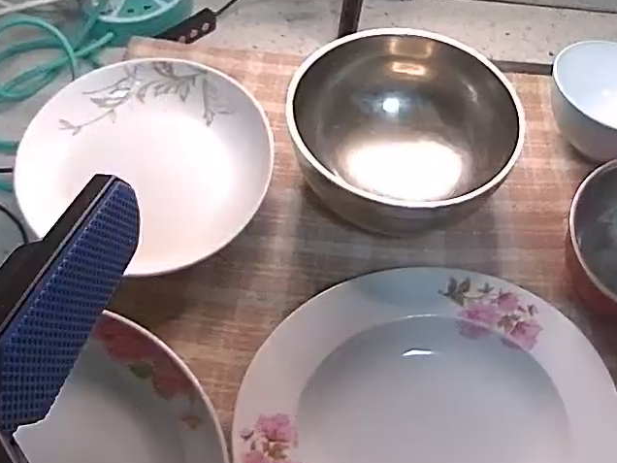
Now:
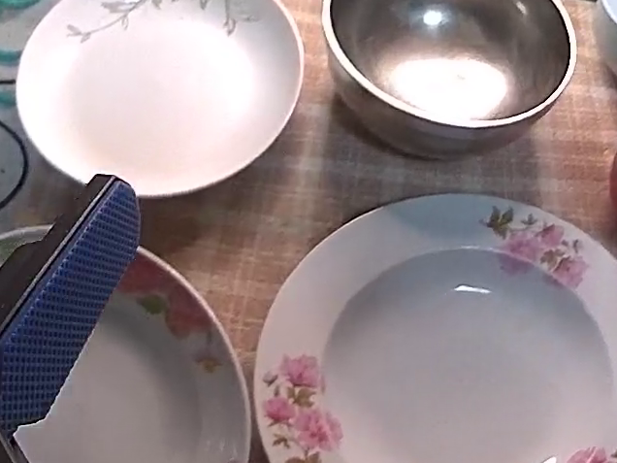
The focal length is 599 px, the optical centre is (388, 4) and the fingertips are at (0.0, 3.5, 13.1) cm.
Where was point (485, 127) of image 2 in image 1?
[441, 206]
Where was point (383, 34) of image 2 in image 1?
[347, 122]
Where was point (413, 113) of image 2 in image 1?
[370, 197]
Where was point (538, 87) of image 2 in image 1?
[493, 165]
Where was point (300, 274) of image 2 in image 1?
[273, 342]
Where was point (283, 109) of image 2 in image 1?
[256, 193]
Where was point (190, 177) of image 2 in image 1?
[175, 256]
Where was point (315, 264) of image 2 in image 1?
[286, 333]
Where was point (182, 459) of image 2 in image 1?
out of view
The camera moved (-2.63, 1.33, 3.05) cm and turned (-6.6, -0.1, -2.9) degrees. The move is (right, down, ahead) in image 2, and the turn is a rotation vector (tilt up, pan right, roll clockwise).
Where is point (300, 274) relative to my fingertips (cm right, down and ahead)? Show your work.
In image 1: (273, 342)
Lens distortion: too large to triangulate
Depth ≈ 26.3 cm
Right of the camera ≈ -4.2 cm
Down from the camera ≈ 12.9 cm
Offset = (right, down, depth) - fingertips = (-4.2, 12.9, 26.3) - (0.0, 3.5, 13.1) = (-4.2, 9.4, 13.2) cm
Would the fingertips close on that exact spot? no
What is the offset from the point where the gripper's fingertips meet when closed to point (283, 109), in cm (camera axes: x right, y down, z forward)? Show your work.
In image 1: (256, 193)
Lens distortion: too large to triangulate
Depth ≈ 33.3 cm
Right of the camera ≈ -6.0 cm
Down from the camera ≈ 5.9 cm
Offset = (right, down, depth) - fingertips = (-6.0, 5.9, 33.3) - (0.0, 3.5, 13.1) = (-6.0, 2.4, 20.2) cm
Would the fingertips close on that exact spot? no
